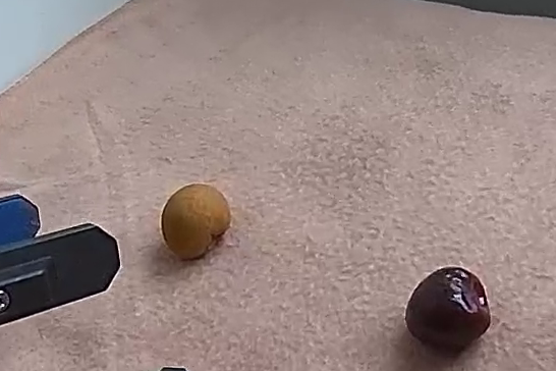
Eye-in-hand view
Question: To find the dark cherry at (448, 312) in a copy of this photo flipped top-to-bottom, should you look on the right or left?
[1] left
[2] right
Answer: 2

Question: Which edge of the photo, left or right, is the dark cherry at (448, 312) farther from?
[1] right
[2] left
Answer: 2

